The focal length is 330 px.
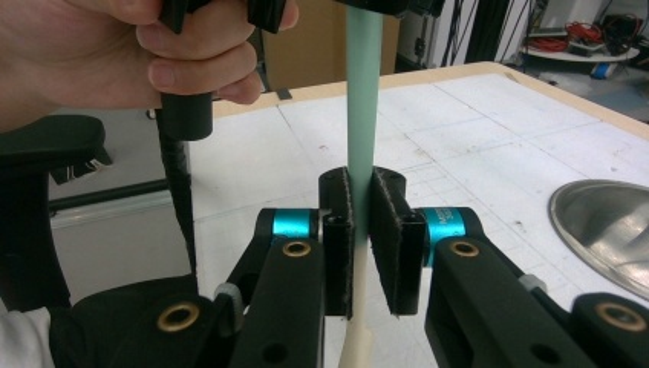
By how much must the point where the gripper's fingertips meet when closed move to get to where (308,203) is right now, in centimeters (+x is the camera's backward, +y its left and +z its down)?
(-19.2, 2.4, 1.2)

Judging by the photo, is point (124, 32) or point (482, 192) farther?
point (482, 192)

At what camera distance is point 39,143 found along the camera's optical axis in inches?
12.12

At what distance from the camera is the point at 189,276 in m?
0.330

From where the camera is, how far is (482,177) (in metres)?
0.333

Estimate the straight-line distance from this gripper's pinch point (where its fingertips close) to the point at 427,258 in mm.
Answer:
38

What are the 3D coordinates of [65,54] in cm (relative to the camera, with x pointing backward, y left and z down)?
(-15.2, 12.0, -5.9)

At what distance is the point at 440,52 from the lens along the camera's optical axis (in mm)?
2014

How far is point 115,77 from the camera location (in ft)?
0.541

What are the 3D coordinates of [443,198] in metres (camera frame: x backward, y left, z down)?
(-0.307, -0.109, 0.014)

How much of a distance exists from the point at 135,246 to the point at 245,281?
1.161 metres

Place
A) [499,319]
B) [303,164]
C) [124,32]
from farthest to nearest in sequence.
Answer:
[303,164]
[124,32]
[499,319]

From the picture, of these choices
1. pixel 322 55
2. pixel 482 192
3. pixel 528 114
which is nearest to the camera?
pixel 482 192

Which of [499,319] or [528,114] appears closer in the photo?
[499,319]

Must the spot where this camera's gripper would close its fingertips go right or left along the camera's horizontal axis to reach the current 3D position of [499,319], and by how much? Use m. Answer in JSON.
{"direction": "right", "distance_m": 0.018}

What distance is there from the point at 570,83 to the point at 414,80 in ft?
8.297

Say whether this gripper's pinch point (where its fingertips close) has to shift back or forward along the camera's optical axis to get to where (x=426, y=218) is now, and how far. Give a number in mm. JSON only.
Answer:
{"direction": "back", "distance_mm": 30}

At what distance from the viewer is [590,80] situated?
244.6 centimetres

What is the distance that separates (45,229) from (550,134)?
60.6cm

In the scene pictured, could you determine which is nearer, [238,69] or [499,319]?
[499,319]

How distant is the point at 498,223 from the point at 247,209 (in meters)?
0.217

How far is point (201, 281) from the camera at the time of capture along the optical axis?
23.9 centimetres

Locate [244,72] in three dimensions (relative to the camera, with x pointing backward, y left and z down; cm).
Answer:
(-16.1, 3.9, -5.3)

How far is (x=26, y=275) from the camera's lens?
38.3 cm

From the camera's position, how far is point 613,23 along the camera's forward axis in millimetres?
2707

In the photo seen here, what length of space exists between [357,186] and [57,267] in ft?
1.527

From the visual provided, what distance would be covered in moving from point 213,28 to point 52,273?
425 millimetres
